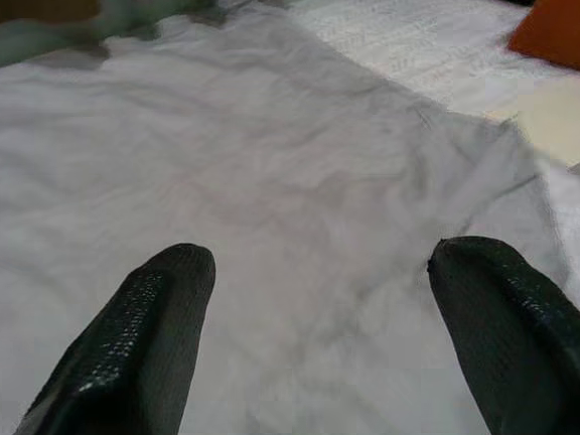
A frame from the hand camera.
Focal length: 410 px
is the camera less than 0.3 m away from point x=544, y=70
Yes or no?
no
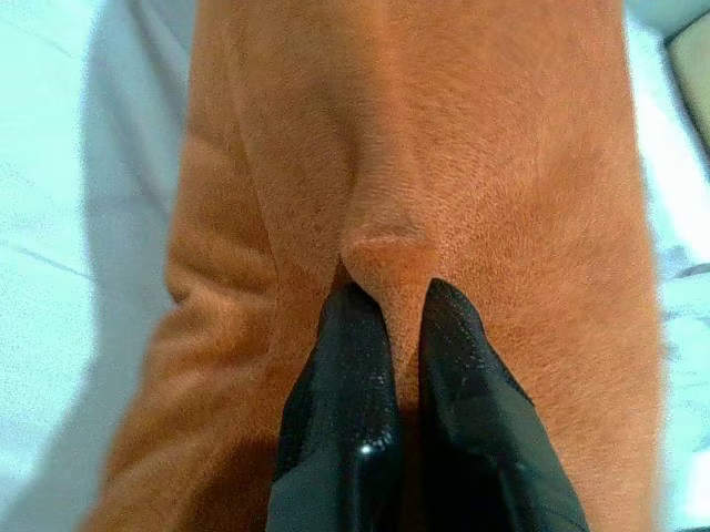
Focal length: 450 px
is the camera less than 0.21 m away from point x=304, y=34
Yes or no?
yes
